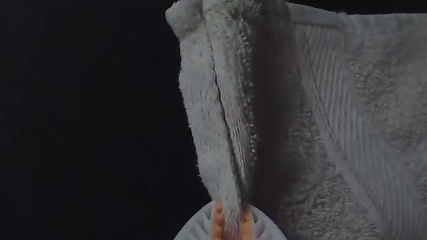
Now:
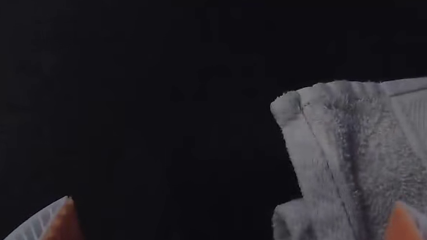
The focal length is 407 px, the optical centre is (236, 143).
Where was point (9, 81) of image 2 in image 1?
out of view
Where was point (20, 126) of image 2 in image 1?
out of view
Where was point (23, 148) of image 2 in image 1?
out of view
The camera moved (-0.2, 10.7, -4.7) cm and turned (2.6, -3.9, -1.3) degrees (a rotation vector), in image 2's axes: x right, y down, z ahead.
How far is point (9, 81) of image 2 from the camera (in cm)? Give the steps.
Same point in image 1: out of view, so can't triangulate
Depth ≈ 18.0 cm
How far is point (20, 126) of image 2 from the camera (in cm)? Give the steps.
Same point in image 1: out of view, so can't triangulate
Depth ≈ 17.2 cm
